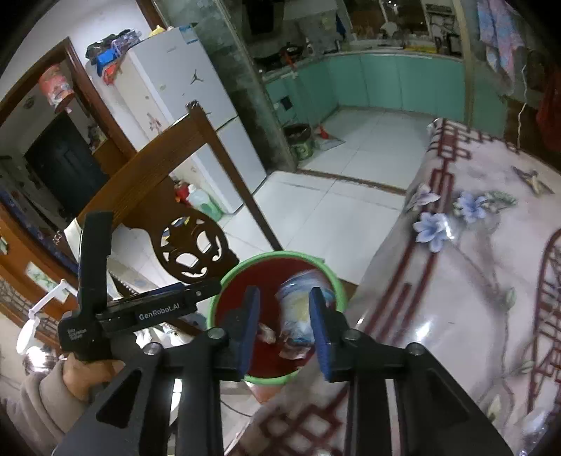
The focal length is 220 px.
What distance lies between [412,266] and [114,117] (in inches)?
74.86

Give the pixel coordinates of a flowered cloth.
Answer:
(473, 281)

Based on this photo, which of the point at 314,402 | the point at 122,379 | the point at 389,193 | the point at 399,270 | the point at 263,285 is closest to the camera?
the point at 122,379

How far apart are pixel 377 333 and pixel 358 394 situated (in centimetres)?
17.1

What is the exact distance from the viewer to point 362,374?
0.188 ft

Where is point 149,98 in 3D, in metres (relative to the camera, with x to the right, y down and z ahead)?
(-0.788, -0.829, 0.916)

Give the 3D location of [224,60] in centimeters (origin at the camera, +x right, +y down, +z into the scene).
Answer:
(-39.7, -123.1, 110.1)

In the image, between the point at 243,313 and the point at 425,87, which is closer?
the point at 243,313

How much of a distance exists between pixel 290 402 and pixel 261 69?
2.406 metres

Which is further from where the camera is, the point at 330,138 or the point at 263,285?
the point at 330,138

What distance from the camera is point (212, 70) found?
106.6 cm

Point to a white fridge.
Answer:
(182, 105)

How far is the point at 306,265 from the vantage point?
0.387 meters

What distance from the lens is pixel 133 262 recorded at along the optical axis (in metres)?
1.810

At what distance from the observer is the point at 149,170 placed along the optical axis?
13.99 inches

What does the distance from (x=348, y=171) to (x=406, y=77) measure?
1.386 m

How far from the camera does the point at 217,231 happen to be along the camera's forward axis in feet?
1.616

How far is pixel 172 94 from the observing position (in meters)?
0.947

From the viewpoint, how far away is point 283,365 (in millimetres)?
456
